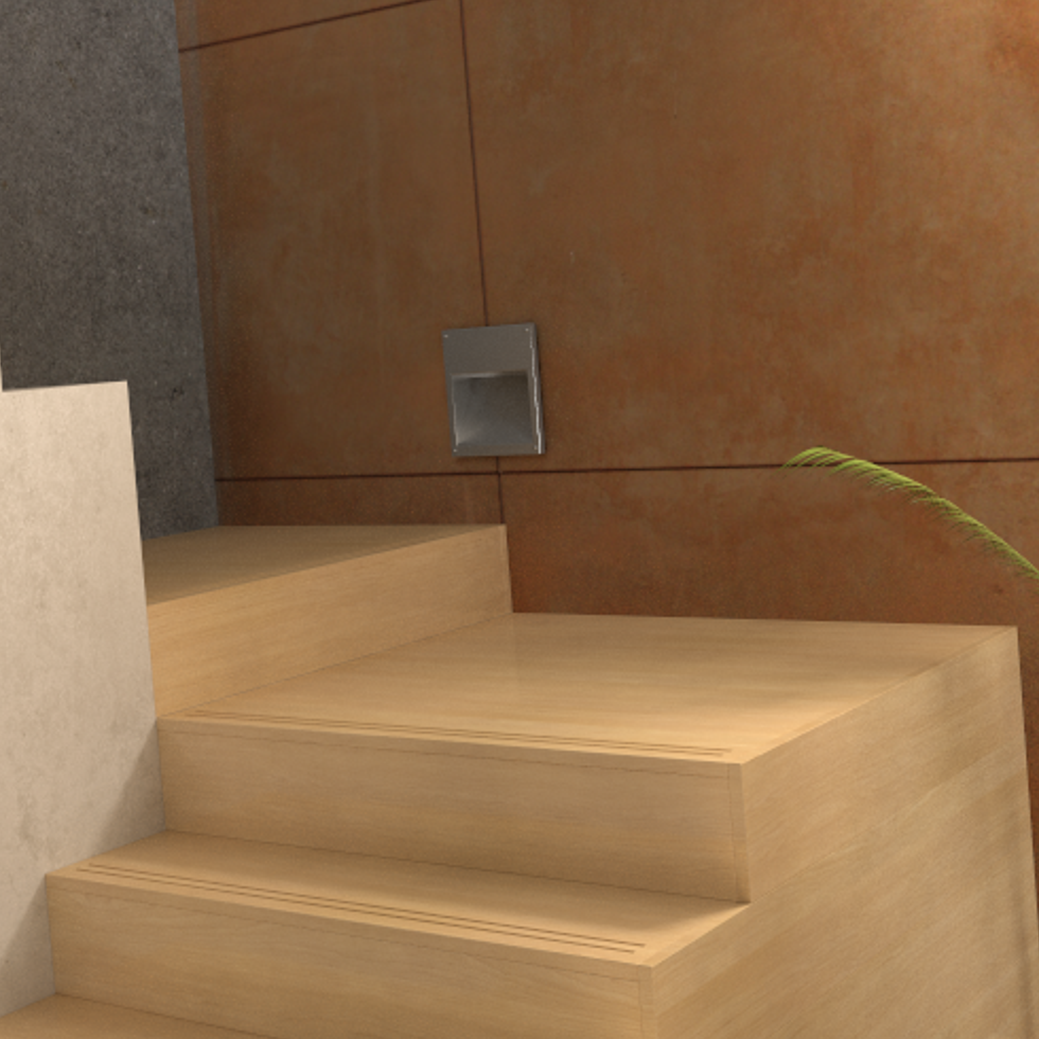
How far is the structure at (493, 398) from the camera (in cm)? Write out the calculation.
Opposite edges: (495, 325), (494, 456)
Real size ~ 26.6 cm
Size in pixels = sqrt((495 - 494)**2 + (456 - 325)**2) = 131 px
Focal length ~ 1880 px
Distance = focal length * real size / size in pixels = 1880 * 26.6 / 131 = 381.7 cm
